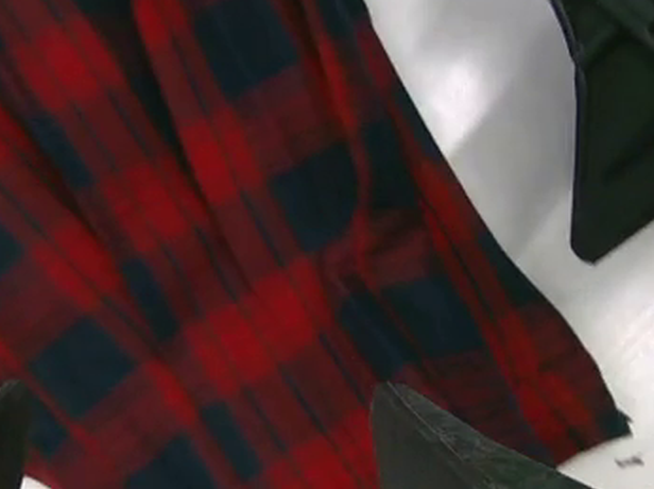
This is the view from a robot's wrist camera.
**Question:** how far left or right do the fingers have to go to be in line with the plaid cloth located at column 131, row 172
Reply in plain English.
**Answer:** 3.9 centimetres left.

